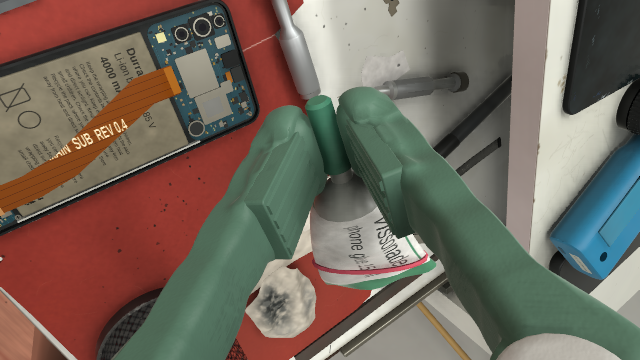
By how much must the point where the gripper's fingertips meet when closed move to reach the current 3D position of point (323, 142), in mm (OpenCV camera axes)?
(-3, 3, -9)

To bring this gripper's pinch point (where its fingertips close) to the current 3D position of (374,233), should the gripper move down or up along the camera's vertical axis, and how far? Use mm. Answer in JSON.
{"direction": "down", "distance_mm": 32}

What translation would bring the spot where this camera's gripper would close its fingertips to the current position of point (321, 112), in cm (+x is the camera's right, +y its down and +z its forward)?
(-0.3, -0.5, -1.5)

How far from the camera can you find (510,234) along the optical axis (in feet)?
0.243

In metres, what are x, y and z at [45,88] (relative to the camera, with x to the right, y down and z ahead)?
(-0.122, -0.041, 0.189)

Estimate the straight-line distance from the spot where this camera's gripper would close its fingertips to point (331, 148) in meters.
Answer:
0.009

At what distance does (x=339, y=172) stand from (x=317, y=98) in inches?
0.93

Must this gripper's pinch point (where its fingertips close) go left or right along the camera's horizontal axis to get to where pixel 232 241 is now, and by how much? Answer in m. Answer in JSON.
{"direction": "left", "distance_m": 0.024}

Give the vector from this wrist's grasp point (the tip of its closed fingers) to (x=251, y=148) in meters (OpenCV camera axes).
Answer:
(-0.024, 0.005, -0.013)

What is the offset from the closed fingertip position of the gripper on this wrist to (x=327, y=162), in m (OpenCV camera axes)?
(-0.001, 0.009, -0.004)

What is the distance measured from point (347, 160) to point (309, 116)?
0.74 inches

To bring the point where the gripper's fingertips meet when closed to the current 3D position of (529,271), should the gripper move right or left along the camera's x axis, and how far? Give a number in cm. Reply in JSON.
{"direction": "right", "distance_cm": 3.0}

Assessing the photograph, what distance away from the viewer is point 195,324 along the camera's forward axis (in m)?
0.083

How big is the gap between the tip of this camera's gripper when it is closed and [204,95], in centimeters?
11.9

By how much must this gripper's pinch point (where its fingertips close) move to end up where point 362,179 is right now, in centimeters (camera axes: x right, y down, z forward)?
(1.0, 1.4, 0.2)

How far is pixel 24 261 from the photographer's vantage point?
0.714ft

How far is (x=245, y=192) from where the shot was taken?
106mm

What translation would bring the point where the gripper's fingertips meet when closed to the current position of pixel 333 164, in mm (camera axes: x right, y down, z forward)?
(0, 9, -5)

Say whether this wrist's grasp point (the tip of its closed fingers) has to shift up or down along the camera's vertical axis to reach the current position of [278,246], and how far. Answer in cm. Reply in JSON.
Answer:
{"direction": "down", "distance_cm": 3.1}
